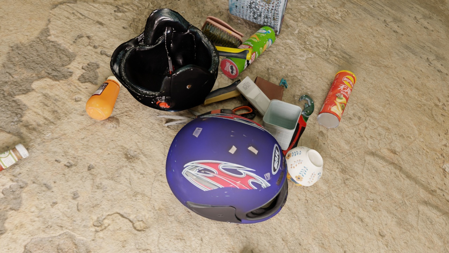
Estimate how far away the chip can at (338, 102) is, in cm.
105.1
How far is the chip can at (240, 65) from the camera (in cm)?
106.8
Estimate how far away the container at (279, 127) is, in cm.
90.7
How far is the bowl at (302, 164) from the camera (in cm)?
88.7
